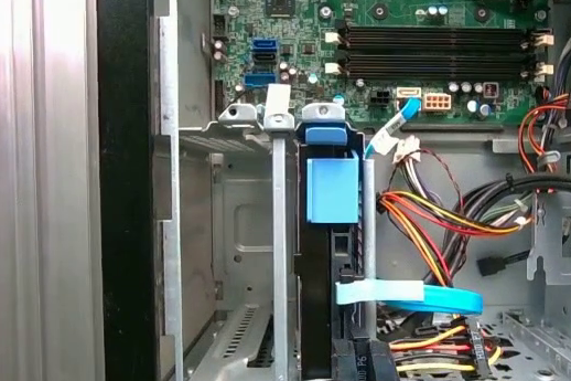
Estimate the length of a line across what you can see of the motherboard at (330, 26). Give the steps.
Physical size ~ 24.2 cm
Edge pixels: (213, 26), (547, 26)
Apparent size = 547 - 213 = 334 px
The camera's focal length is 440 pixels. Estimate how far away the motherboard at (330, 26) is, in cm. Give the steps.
Distance from the camera = focal length * physical size / apparent size = 440 * 24.2 / 334 = 31.9 cm
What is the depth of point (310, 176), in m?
0.175
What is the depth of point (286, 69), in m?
0.310
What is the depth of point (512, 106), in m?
0.321
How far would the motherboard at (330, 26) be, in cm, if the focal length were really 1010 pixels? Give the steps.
Distance from the camera = focal length * physical size / apparent size = 1010 * 24.2 / 334 = 73.2 cm
